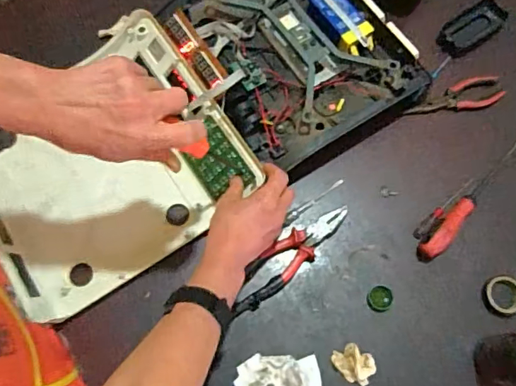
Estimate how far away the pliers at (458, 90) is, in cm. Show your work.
Edges: (407, 109), (496, 103)
Actual size across the view ≈ 13.3 cm
Size in the image = √((496 − 407)² + (109 − 103)²) = 89 px
Focal length ≈ 490 px
Depth = focal length × actual size ÷ size in the image = 490 × 13.3 ÷ 89 = 73.2 cm
